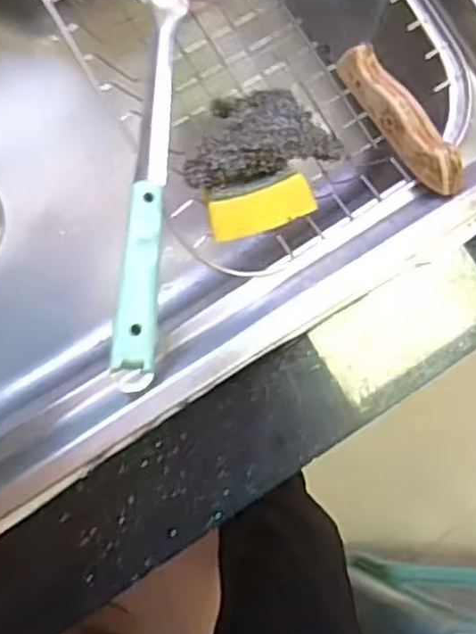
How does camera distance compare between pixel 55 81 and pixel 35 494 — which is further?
pixel 55 81

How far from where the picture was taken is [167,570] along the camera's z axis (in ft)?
3.96

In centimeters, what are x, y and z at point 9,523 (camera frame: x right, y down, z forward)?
(-13.0, 11.6, 43.7)

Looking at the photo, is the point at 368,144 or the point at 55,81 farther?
the point at 55,81

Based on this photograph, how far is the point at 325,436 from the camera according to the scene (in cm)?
45.5

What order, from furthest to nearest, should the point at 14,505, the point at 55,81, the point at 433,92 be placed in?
the point at 55,81, the point at 433,92, the point at 14,505

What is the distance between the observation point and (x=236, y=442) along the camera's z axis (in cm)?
45.0

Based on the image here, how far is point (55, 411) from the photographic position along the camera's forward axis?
46.1 centimetres

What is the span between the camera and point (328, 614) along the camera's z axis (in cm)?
63.0

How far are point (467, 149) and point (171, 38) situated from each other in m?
0.22

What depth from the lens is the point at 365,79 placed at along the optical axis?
1.515ft

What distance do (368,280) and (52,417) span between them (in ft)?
0.70

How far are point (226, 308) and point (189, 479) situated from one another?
4.12 inches

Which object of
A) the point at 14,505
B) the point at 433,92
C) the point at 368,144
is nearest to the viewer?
the point at 14,505

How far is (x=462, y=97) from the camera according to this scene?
473 mm

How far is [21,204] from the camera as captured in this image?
713mm

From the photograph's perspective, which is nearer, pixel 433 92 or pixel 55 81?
pixel 433 92

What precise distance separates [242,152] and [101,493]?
0.24 metres

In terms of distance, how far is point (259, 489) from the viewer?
17.74 inches

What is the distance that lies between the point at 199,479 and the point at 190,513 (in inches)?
0.79

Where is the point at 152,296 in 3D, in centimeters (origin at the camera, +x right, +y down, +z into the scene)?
(-5.1, -1.3, 43.2)

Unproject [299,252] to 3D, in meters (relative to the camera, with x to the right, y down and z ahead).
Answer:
(0.040, -0.042, 0.464)

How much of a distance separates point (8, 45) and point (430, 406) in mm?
963
